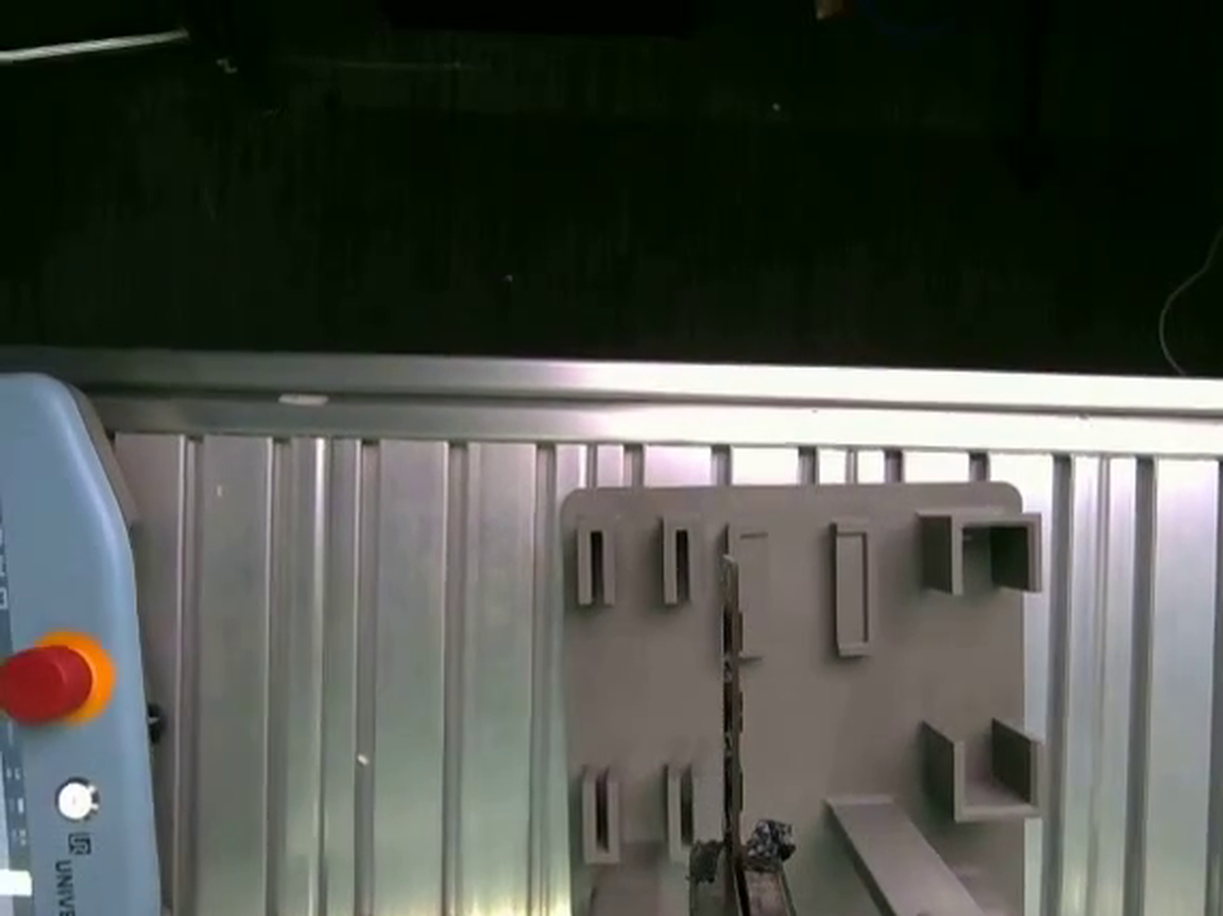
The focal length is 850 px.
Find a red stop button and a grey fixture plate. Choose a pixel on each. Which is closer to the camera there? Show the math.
Red stop button: at (50, 677), depth ≈ 31.5 cm
Grey fixture plate: at (876, 724), depth ≈ 37.8 cm
Depths: 31.5 < 37.8
Closer: red stop button
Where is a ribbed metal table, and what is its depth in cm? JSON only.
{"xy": [385, 703], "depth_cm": 38.0}
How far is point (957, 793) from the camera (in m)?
0.343
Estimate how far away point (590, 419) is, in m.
0.380
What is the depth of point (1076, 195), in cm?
116.1
